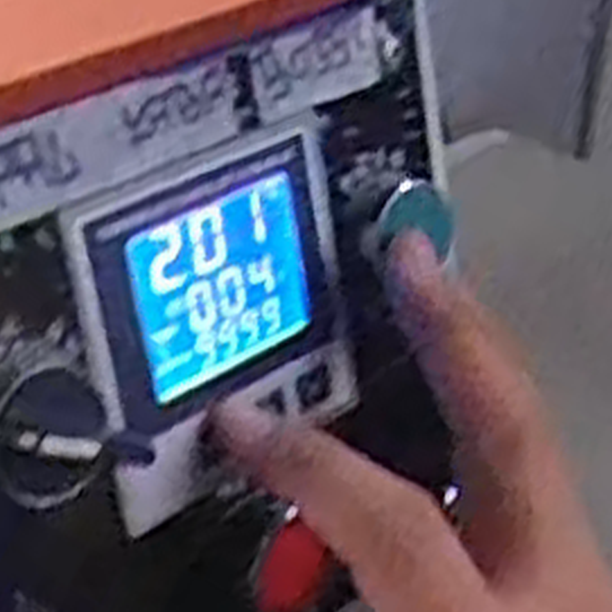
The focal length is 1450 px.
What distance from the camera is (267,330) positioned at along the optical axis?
1.053 feet

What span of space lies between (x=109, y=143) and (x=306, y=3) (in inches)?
2.40

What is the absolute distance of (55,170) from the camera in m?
0.27

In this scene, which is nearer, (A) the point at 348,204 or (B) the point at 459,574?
(B) the point at 459,574

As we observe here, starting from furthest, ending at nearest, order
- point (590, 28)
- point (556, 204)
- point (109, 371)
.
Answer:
1. point (590, 28)
2. point (556, 204)
3. point (109, 371)

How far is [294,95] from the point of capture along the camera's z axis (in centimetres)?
32.0

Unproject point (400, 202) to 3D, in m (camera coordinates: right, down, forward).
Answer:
(0.021, -0.024, 0.333)

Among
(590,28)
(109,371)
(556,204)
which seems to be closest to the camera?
(109,371)

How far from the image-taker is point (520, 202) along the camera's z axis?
3.881 ft

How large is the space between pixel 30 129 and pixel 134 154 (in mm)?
26

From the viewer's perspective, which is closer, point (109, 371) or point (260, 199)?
point (109, 371)

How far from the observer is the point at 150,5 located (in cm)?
36.1

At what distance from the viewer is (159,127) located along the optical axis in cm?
29.0

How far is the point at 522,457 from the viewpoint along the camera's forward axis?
0.32 metres

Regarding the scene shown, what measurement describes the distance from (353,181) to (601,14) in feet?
4.29

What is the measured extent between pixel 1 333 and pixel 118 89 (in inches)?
2.09

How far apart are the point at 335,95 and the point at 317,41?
0.01m

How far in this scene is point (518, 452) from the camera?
12.44 inches

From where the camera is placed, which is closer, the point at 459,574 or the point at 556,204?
the point at 459,574

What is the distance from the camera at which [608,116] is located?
170.0 centimetres

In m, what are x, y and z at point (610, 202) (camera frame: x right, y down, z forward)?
(0.232, -0.079, 1.127)

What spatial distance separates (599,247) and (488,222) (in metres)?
0.09

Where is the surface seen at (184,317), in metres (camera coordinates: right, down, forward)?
(-0.026, 0.002, 0.301)
